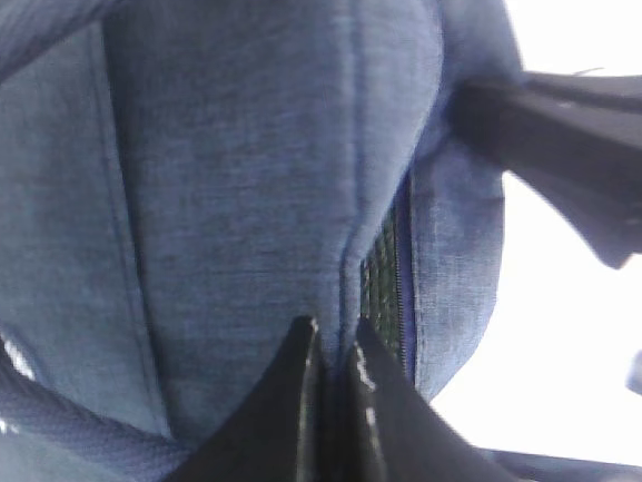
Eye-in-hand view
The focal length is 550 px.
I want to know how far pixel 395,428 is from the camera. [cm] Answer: 8 centimeters
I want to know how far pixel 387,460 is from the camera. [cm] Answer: 7 centimeters
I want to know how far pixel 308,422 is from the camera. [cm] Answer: 9 centimeters
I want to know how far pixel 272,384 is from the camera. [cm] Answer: 9 centimeters
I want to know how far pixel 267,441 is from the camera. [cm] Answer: 7 centimeters
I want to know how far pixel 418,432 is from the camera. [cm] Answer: 8 centimeters
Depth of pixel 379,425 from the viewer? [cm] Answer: 8 centimeters
